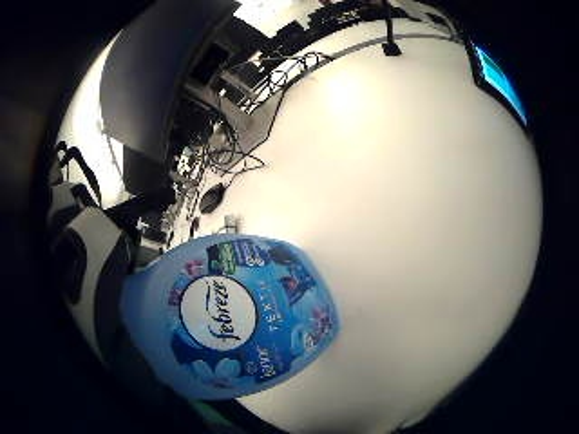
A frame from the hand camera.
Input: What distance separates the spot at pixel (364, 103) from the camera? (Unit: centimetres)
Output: 13.9 cm
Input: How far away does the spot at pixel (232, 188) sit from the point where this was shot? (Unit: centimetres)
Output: 28.1 cm
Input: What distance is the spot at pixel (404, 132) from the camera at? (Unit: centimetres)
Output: 9.8 cm
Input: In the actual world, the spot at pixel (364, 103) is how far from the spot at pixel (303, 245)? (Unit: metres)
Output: 0.198 m
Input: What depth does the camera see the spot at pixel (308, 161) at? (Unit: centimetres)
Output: 17.1 cm
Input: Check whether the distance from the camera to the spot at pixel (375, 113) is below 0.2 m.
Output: yes
